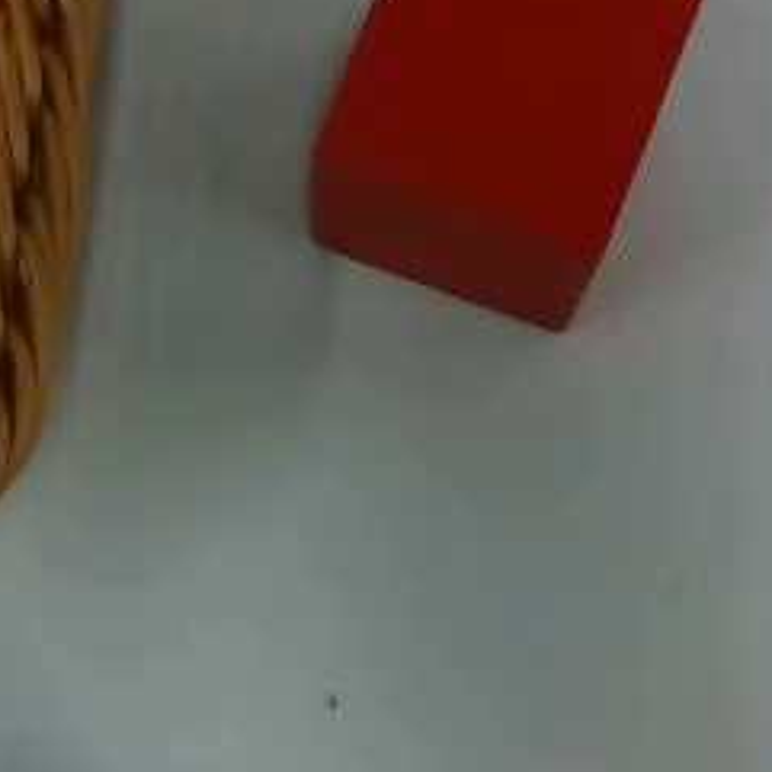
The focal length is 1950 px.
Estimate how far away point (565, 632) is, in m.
0.341
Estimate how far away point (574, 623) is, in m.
0.341
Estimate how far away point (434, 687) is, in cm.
34.1
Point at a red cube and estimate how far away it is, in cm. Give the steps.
Location: (510, 72)
Opposite edges: (355, 54), (639, 164)
Size in the image = √((639 − 355)² + (164 − 54)²) = 305 px
Physical size ≈ 4.8 cm
Depth = focal length × physical size / size in the image = 1950 × 4.8 / 305 = 30.7 cm
